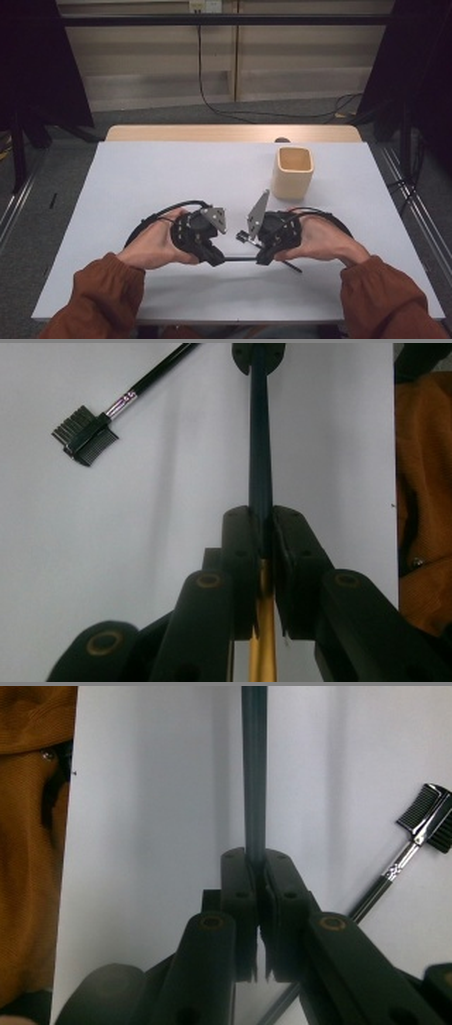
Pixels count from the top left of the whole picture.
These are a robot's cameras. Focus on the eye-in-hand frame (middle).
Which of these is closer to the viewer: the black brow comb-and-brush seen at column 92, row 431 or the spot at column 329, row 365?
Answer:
the black brow comb-and-brush seen at column 92, row 431
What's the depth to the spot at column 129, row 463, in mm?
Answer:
167mm
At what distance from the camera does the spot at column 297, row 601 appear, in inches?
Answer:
2.9in
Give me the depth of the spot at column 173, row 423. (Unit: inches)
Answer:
6.9in
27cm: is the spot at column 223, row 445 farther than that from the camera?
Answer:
no
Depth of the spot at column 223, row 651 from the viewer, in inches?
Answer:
2.0in
